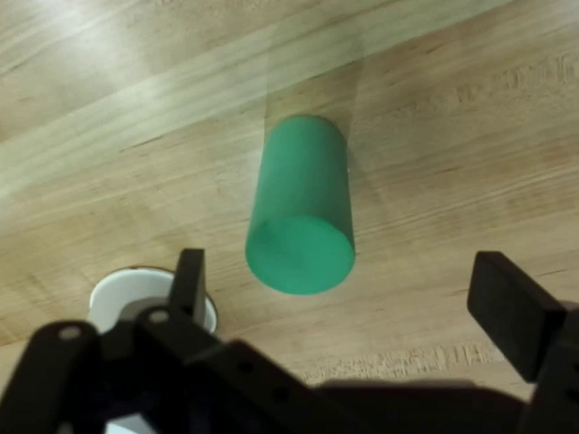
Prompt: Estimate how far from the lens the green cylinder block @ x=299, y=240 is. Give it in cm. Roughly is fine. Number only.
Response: 16

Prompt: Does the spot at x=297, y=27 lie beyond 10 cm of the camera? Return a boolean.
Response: True

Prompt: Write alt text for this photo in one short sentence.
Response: A green cylinder rests on a wooden surface between black gripper fingers.

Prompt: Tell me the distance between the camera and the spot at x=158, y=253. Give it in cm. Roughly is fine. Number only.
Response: 28

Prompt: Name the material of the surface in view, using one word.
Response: Wood

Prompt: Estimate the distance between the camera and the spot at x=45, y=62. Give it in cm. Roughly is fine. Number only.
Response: 22

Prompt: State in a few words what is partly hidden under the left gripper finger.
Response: a round white object

